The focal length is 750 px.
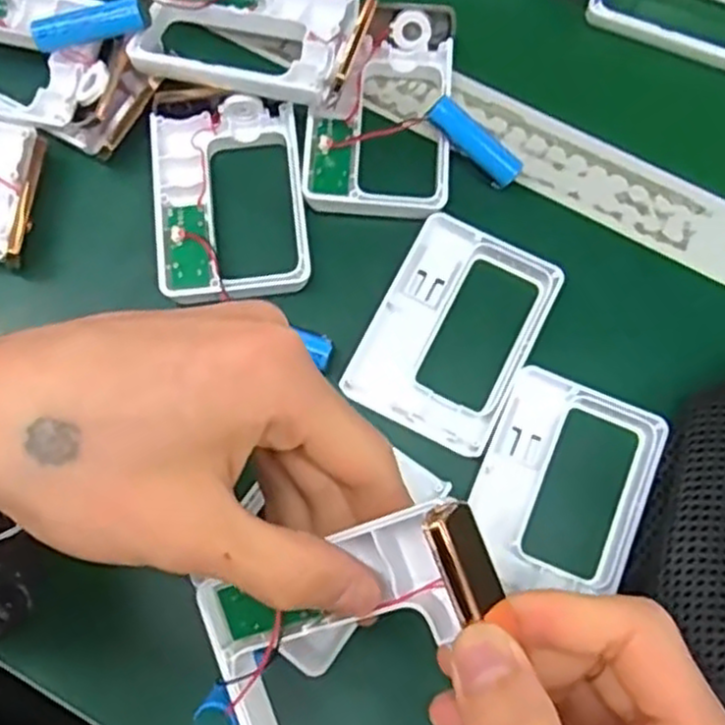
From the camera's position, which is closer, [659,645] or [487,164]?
[659,645]

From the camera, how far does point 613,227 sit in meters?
0.359

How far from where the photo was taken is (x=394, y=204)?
346 mm

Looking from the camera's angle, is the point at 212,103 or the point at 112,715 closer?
the point at 112,715

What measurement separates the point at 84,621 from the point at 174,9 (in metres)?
0.285

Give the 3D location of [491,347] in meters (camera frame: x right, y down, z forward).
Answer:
(0.059, -0.007, 0.340)

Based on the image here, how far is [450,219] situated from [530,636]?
0.196 meters

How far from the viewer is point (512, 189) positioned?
1.184 ft

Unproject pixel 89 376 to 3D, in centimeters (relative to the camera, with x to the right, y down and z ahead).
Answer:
(-6.7, 0.4, 18.5)

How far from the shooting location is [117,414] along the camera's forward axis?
18.2cm

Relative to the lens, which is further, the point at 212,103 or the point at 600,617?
the point at 212,103

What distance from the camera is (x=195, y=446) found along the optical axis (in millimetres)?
187

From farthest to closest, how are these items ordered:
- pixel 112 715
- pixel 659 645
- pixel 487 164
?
pixel 487 164, pixel 112 715, pixel 659 645

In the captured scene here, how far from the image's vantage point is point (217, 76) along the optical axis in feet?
1.114

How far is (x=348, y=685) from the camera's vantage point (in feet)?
0.958

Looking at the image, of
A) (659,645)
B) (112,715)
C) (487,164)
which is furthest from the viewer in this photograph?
(487,164)

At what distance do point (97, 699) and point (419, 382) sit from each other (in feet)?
0.631

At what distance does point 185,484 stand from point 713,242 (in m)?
0.282

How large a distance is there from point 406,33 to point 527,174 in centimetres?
9.3

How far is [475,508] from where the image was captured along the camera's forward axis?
1.035 feet

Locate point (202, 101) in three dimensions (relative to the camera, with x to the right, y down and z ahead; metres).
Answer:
(-0.075, -0.122, 0.350)

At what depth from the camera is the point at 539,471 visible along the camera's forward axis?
321 mm
